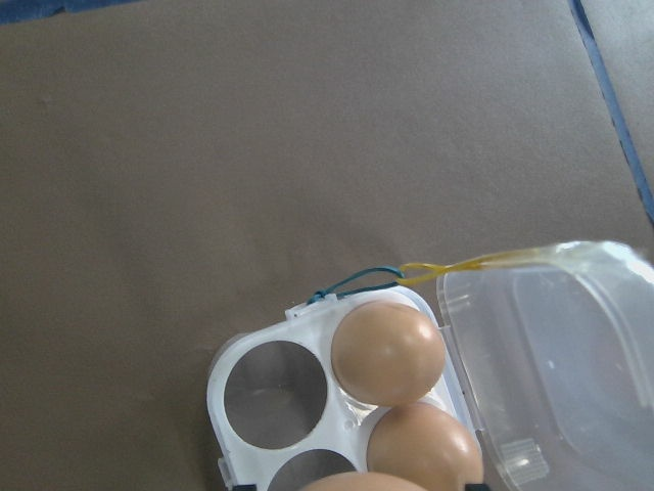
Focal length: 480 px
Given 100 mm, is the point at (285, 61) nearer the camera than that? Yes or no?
No
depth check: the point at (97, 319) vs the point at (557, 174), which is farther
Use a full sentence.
Comparing how far the point at (97, 319) and the point at (557, 174) are from the camera, the farther is the point at (557, 174).
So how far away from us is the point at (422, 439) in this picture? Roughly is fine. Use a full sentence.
The point at (422, 439) sits 193 mm from the camera.
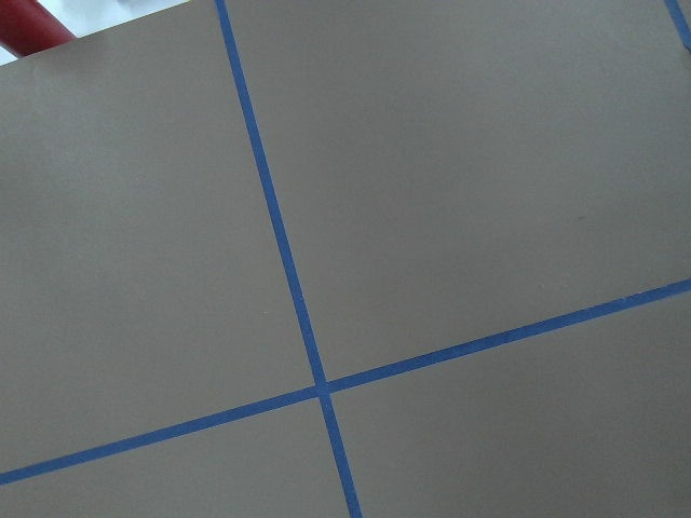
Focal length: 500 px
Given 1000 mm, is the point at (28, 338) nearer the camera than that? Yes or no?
Yes
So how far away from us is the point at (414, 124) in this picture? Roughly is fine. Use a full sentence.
The point at (414, 124) sits 459 mm from the camera.
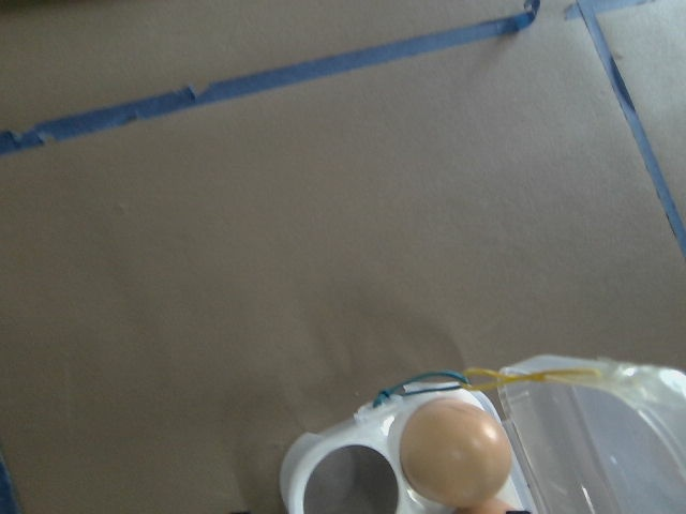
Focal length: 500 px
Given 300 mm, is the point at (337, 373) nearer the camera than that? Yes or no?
Yes
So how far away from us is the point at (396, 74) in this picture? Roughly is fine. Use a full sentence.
The point at (396, 74) sits 285 mm from the camera.
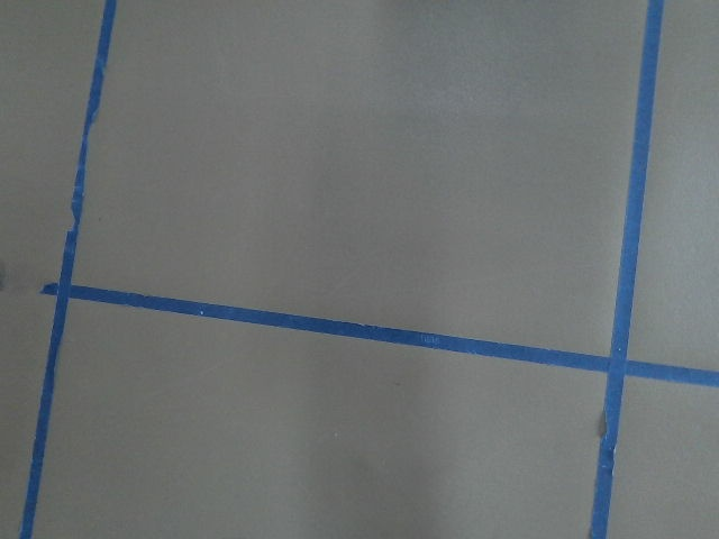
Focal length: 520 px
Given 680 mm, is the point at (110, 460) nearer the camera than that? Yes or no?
Yes
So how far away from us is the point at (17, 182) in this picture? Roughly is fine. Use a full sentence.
The point at (17, 182) sits 407 mm from the camera.
